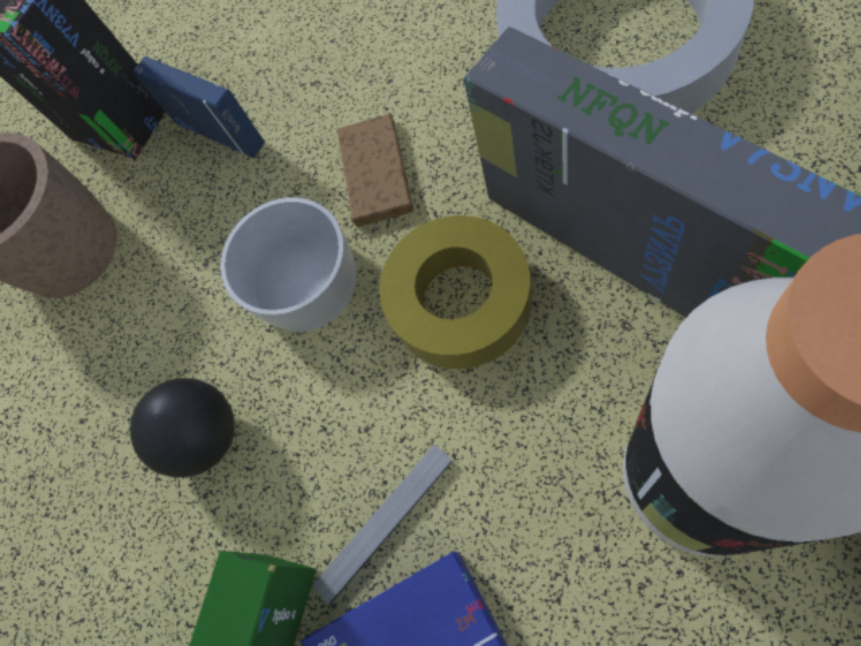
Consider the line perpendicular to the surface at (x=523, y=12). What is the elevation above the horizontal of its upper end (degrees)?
approx. 90°
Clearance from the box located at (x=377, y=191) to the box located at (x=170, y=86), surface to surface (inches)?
approx. 1.5 inches
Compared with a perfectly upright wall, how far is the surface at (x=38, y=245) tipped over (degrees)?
approx. 1°
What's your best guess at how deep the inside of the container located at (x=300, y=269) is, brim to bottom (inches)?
approx. 1.0 inches
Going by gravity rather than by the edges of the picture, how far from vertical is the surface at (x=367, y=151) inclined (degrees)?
approx. 90°
